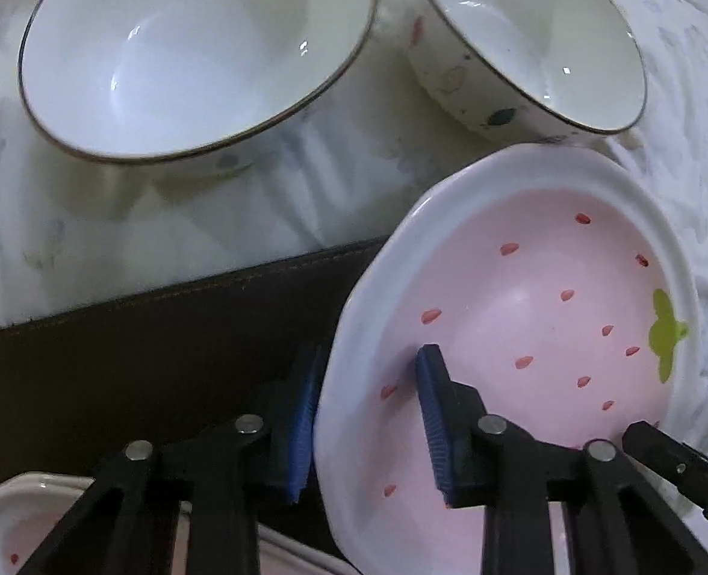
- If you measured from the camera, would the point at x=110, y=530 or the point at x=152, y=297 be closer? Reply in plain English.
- That's the point at x=110, y=530.
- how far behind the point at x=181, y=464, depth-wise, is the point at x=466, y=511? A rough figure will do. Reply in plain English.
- 63 millimetres farther.
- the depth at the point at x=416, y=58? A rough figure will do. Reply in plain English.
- The depth is 118 millimetres.
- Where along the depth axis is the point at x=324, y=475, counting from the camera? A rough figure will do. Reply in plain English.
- Approximately 93 millimetres.
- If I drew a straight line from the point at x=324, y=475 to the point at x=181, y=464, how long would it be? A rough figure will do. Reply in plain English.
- Looks like 41 millimetres.
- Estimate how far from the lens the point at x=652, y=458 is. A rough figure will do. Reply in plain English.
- It's 122 millimetres away.
